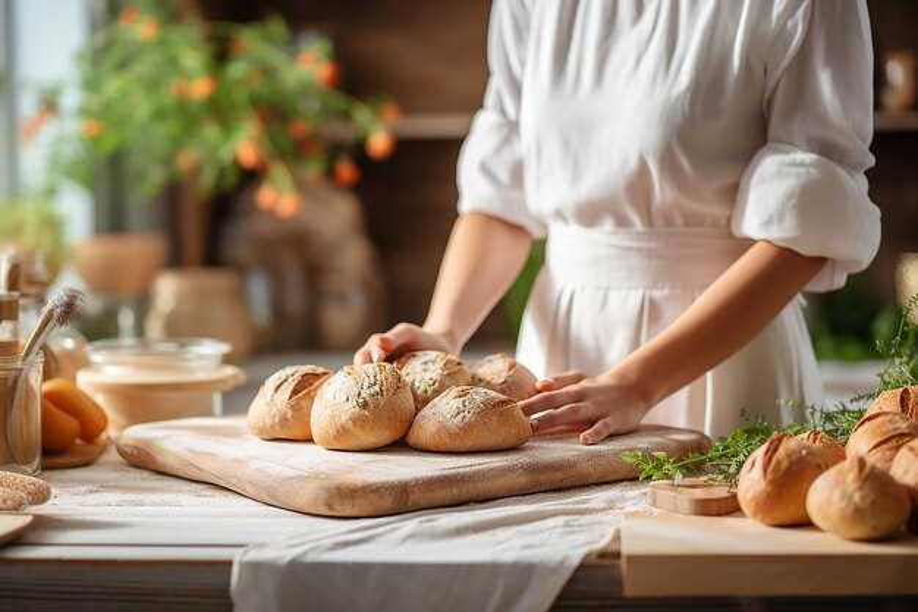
For this image, determine the depth of the green herb sprig at (741, 445). Tell me briefly. -> 1.60 m from the camera.
Give the 3D distance separating the bread roll at (469, 423) and the spot at (811, 521). Tell me briefly. -> Roughly 0.31 m.
What's the depth of the wooden tray at (382, 467) in this frame? Tell me briefly. -> It's 1.56 m away.
Give me the depth of the wooden bowl at (120, 261). Tell me briefly. -> I'd estimate 3.21 m.
What depth would a depth sensor at the camera report for the bread roll at (469, 423)? Tell me briefly. -> Roughly 1.60 m from the viewpoint.
